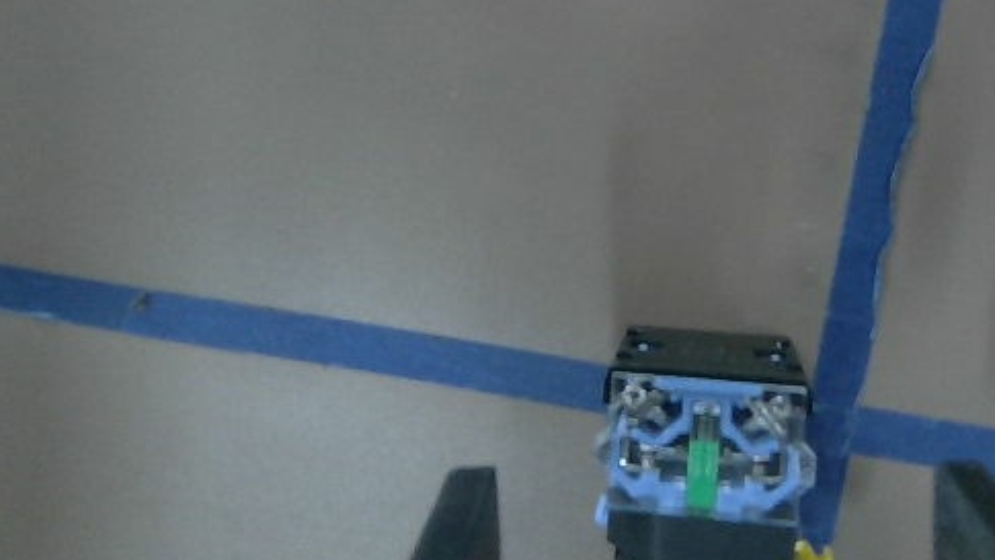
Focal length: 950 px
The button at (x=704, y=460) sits 0.9 cm from the gripper's fingertips.
